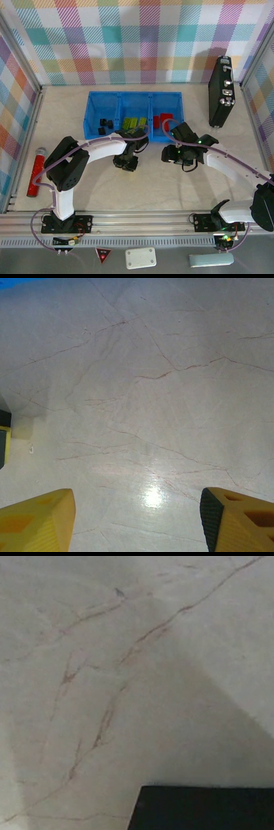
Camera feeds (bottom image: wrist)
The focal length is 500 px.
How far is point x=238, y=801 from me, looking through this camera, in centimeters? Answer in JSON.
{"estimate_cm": 8.0}
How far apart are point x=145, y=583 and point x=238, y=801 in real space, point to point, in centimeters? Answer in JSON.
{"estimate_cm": 3.8}
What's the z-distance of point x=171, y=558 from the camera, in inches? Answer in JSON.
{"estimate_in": 2.8}
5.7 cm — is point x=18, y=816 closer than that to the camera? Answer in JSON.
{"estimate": false}
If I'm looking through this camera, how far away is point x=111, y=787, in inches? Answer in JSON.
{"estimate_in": 3.6}
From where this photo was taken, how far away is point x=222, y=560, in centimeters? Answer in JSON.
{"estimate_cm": 7.0}
